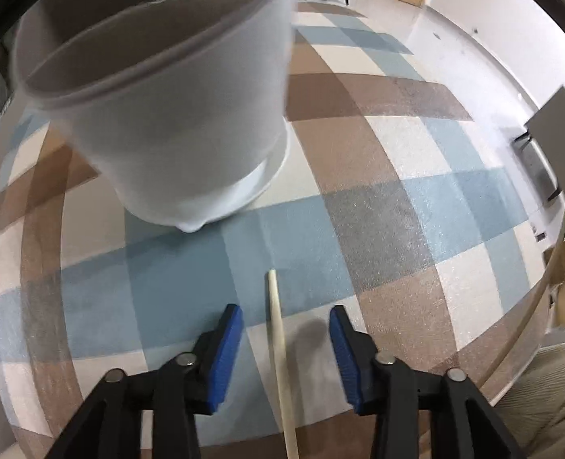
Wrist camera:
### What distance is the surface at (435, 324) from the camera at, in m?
0.12 m

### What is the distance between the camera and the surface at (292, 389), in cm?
10 cm

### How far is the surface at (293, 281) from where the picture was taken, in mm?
124 mm

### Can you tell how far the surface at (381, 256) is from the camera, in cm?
13 cm

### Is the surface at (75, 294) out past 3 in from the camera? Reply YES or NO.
YES

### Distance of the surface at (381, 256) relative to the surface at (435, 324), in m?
0.06 m

